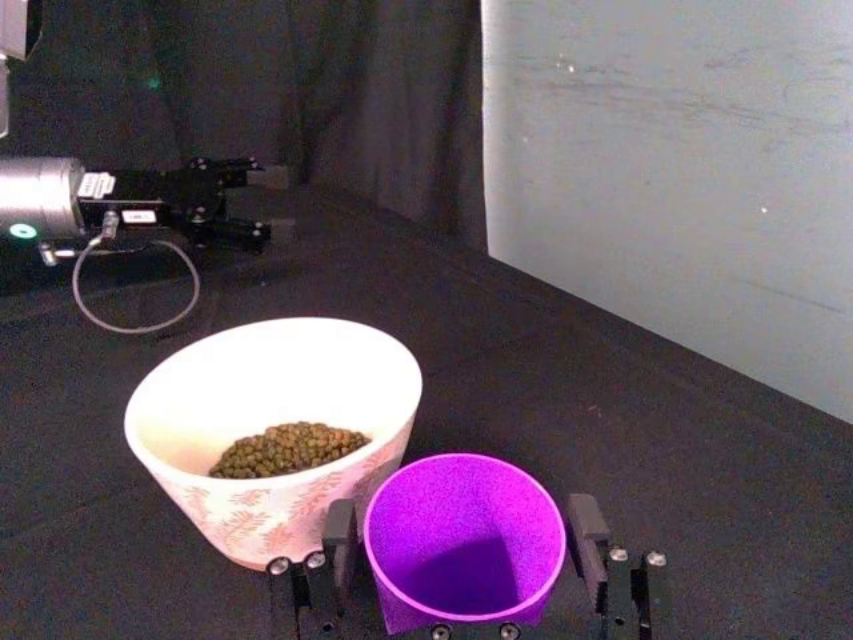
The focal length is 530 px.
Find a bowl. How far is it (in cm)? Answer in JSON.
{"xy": [249, 379], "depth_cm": 29.8}
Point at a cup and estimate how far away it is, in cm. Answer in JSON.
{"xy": [463, 532], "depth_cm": 16.9}
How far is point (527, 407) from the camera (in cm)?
35.9
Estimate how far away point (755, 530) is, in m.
0.267
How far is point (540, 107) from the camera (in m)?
0.844
